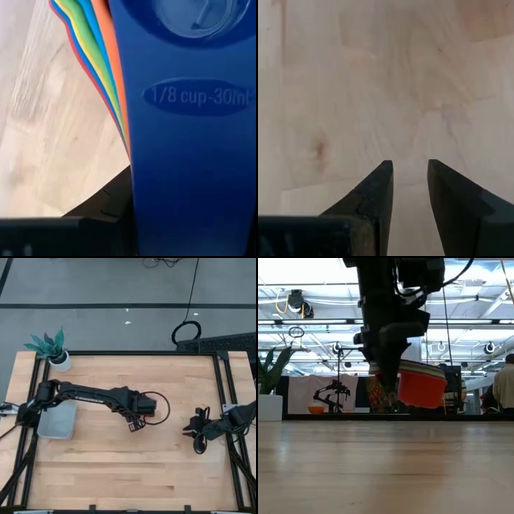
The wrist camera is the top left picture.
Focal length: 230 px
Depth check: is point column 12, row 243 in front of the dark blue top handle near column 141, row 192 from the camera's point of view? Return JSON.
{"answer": true}
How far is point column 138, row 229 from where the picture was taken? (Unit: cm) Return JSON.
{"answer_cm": 6.8}
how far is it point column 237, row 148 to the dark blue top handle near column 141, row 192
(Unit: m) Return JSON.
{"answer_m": 0.028}
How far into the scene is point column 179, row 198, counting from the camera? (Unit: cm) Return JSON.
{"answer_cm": 6.2}
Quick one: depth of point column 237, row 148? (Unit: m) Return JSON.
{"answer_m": 0.056}
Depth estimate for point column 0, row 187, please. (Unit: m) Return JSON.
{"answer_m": 0.241}
